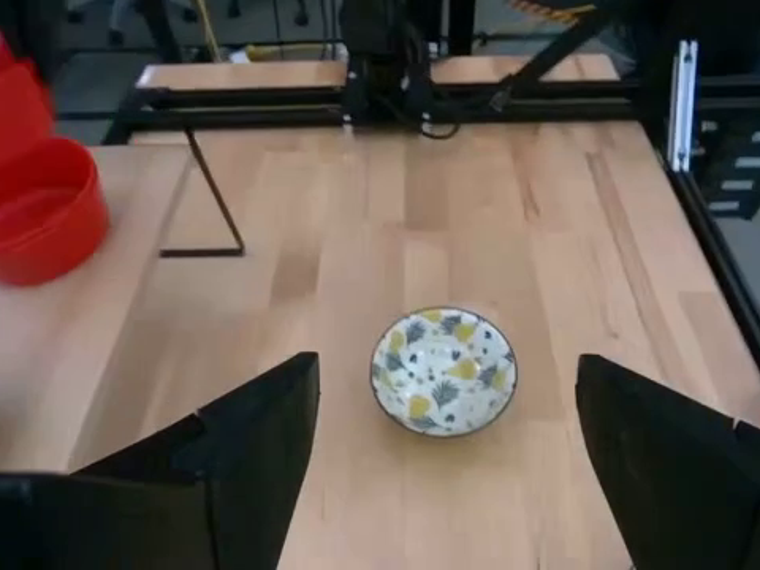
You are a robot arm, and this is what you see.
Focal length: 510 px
Query: In 3D, how far are the fingertips from the red bowl seen at (11,220), in metres? No need to be exact.
Result: 0.42
Query: Question for the scene: gripper goes 0.6 meters ahead in its facing direction — is the patterned bowl seen at (445,363) still beyond it? True or false?
Result: False.
